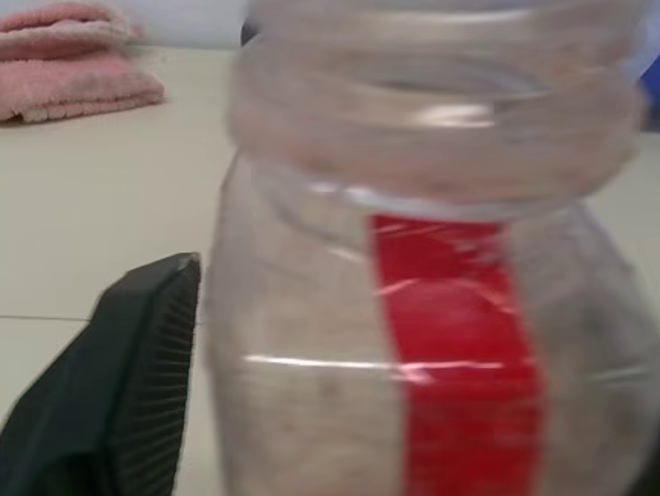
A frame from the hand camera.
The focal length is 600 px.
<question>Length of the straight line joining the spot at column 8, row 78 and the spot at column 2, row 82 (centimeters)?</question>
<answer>The distance is about 1.1 centimeters.</answer>
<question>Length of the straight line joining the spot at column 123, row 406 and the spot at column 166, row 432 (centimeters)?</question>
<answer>The distance is about 1.0 centimeters.</answer>
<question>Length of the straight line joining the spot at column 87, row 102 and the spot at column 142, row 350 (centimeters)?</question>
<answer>The distance is about 38.2 centimeters.</answer>
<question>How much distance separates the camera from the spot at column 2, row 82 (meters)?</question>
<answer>Around 0.382 meters.</answer>
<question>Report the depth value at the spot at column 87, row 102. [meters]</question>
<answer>0.403 meters or so.</answer>
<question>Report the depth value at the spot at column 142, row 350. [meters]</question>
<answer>Somewhere near 0.069 meters.</answer>
